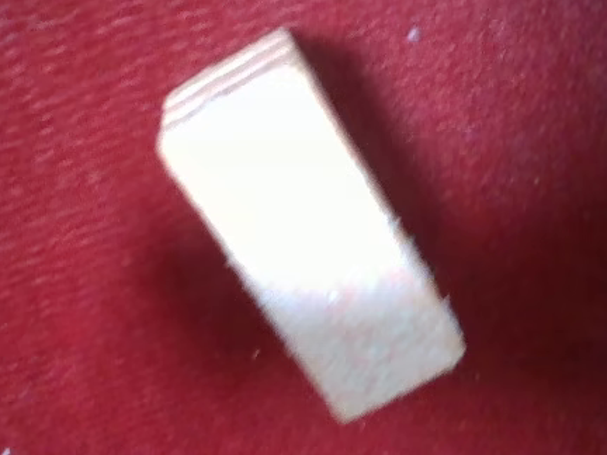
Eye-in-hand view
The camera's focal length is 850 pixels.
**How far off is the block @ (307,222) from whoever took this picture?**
5.7 in

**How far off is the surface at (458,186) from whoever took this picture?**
7.1 in

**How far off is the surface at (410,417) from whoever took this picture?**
7.9 in

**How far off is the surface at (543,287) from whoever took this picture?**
7.5 in

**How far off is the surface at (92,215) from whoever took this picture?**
6.9 in

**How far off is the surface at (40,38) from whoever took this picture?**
6.3 in

